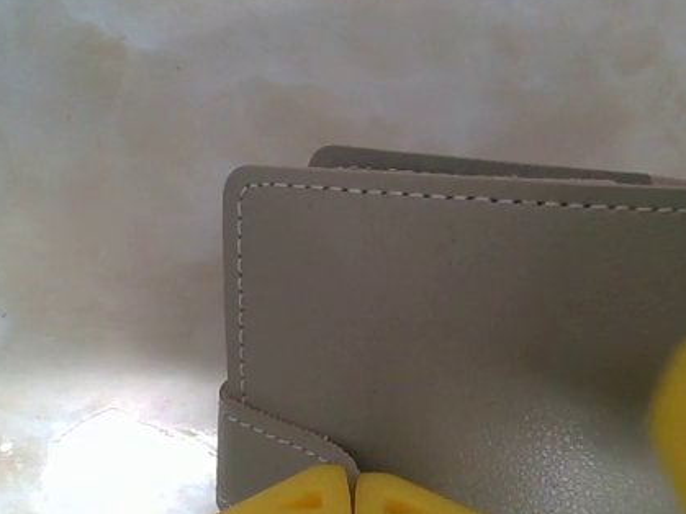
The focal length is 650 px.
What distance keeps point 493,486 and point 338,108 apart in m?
0.08

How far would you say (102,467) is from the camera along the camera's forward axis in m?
0.14

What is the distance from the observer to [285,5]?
13.0cm

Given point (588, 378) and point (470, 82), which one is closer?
point (588, 378)

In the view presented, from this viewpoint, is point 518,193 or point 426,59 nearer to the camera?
point 518,193

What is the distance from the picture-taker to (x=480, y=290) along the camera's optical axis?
0.09 meters

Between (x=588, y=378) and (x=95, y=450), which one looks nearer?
(x=588, y=378)

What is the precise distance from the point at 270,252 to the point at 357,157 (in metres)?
0.04

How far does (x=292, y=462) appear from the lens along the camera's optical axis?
0.10 metres

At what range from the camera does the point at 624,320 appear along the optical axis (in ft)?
0.29

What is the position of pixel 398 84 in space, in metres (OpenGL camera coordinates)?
(0.012, 0.036, -0.136)

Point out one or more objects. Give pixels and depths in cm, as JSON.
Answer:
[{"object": "closed card holder", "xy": [475, 364], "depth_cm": 9.1}]

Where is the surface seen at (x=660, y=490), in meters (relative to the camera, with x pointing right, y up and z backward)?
(0.048, -0.035, -0.095)

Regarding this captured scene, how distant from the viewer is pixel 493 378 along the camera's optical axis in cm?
9.1

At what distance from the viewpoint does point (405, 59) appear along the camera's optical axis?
0.14 m

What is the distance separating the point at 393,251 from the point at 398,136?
0.05m

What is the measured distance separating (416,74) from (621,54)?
47 mm

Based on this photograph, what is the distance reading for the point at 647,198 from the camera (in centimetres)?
8.5
